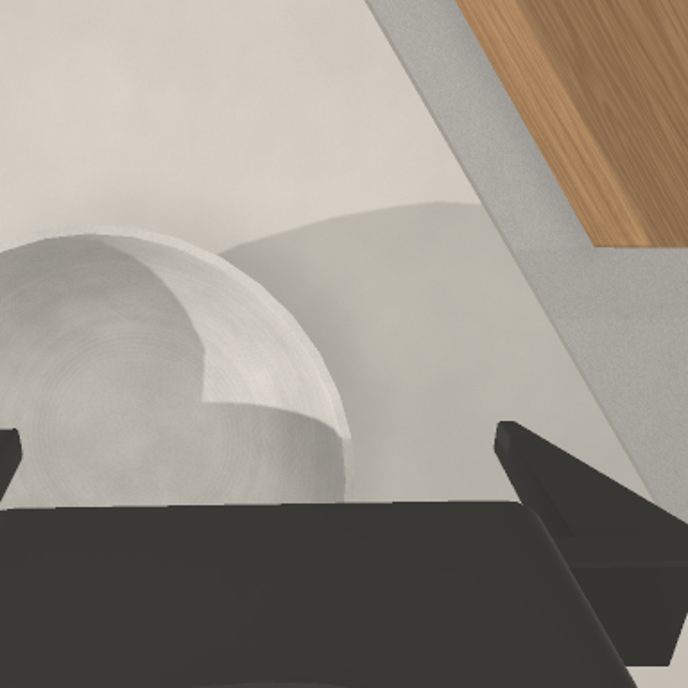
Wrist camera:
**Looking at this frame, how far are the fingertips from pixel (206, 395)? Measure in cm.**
Pixel (206, 395) is 13.1 cm away.

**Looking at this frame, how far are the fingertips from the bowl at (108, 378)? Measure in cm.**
The bowl at (108, 378) is 14.4 cm away.

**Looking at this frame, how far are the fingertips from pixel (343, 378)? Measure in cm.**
Pixel (343, 378) is 13.3 cm away.

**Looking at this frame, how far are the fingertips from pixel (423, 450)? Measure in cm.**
Pixel (423, 450) is 14.8 cm away.

